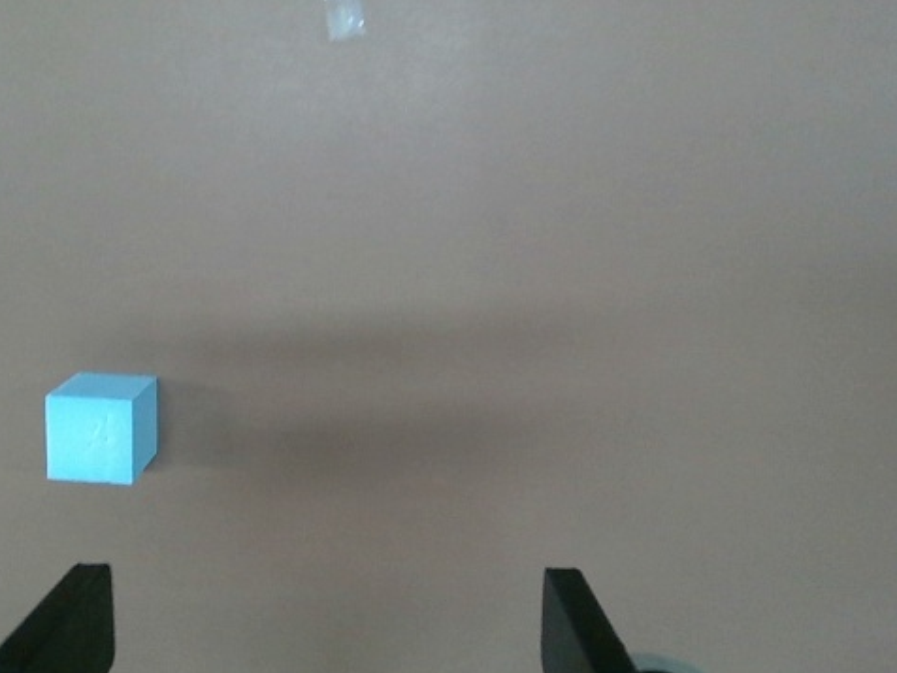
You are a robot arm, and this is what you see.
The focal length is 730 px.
Question: In the horizontal range covered by the blue block located at (100, 415) and the small pale scrap located at (343, 4), is the blue block located at (100, 415) at the left or right end?
Answer: left

Question: Where, right or left, would the blue block located at (100, 415) be in a left-right mirrored copy of the picture?
Answer: right

